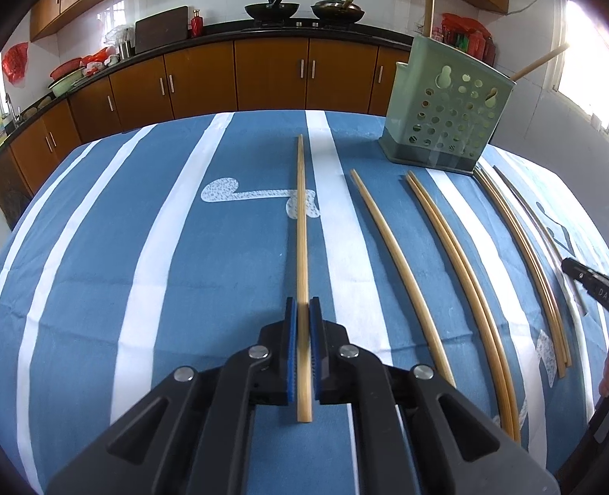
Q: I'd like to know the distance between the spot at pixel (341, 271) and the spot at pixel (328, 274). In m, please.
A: 0.009m.
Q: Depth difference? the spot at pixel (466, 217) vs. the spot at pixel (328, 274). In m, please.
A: 0.046m.
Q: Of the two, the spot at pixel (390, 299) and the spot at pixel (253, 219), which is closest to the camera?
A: The spot at pixel (390, 299).
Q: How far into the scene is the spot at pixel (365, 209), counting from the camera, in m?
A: 0.188m.
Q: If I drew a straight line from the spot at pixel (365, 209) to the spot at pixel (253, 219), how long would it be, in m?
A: 0.088m.
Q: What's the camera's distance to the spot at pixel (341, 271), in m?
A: 0.150m.
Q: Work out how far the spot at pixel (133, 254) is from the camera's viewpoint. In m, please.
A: 0.147m.
